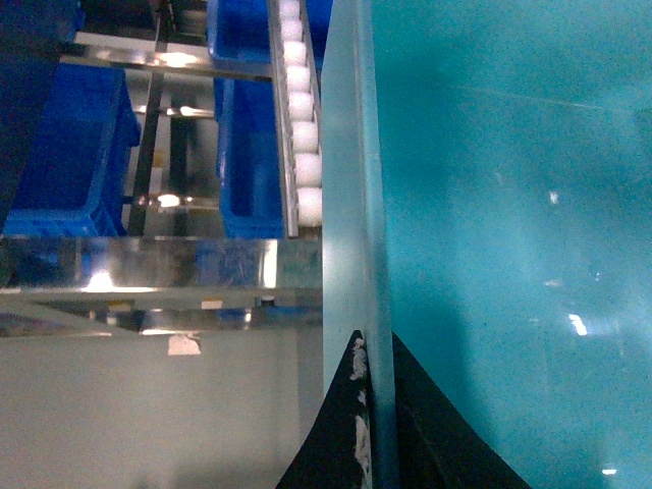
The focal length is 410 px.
Of the two, the point at (359, 454) and the point at (620, 31), the one nearest the camera is the point at (359, 454).
From the lens, the point at (492, 359) is about 19 cm away.
The segment joining the point at (446, 22) and the point at (620, 31) has a length of 9 cm.
Looking through the camera, the point at (446, 22) is about 19 cm away.
Seen from the camera, the point at (600, 382) lies at a depth of 20 cm.
